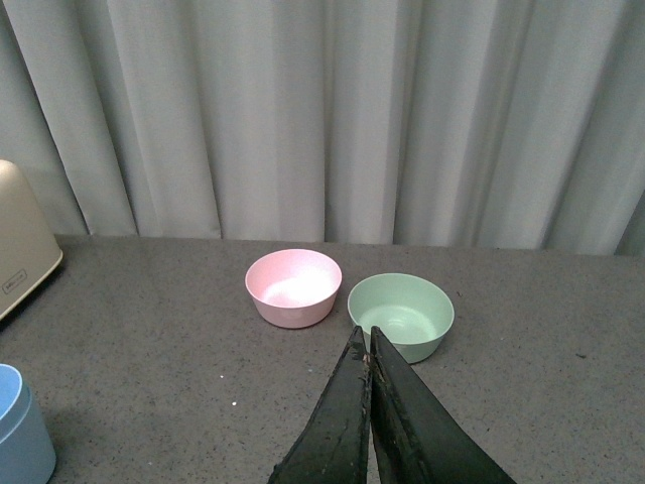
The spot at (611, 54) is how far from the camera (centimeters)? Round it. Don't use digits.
Fifty centimetres

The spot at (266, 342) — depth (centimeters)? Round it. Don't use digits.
Forty-seven centimetres

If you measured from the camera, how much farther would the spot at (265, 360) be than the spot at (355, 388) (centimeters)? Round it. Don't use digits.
Thirty-seven centimetres

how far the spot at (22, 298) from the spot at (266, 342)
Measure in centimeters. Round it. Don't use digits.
Thirty-three centimetres

